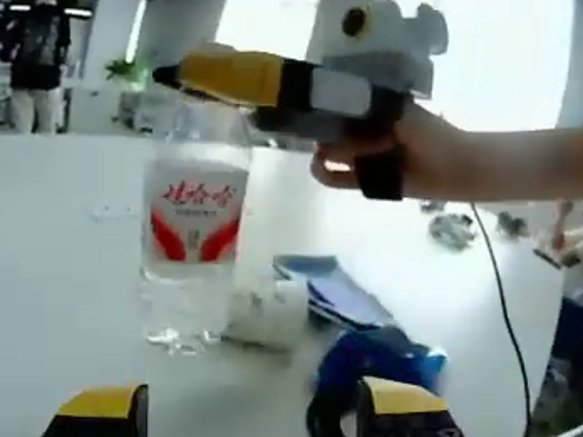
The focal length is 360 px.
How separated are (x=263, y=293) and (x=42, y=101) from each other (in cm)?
271.2

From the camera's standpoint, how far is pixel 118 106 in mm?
2888

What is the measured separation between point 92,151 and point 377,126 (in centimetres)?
78.6

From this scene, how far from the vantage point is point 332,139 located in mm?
228

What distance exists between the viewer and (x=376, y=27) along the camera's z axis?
0.687 feet

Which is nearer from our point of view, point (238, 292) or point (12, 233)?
point (238, 292)

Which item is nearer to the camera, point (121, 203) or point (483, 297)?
point (121, 203)

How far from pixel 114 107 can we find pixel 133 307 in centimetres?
312.3

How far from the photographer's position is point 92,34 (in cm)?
426.4

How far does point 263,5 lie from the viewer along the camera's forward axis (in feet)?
11.767

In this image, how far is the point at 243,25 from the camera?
3828mm

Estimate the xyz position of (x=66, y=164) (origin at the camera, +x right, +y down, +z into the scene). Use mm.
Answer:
(-472, -121, 638)

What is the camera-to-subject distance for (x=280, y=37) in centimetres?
345.9

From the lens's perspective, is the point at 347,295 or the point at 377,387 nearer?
the point at 377,387

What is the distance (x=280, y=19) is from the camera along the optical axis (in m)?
3.435

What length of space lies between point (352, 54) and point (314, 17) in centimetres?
344.2

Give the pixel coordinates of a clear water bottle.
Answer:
[195,231]

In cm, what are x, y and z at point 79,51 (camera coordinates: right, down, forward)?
(-322.1, -272.4, 441.9)

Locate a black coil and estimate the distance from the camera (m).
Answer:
(329, 434), 0.239 m
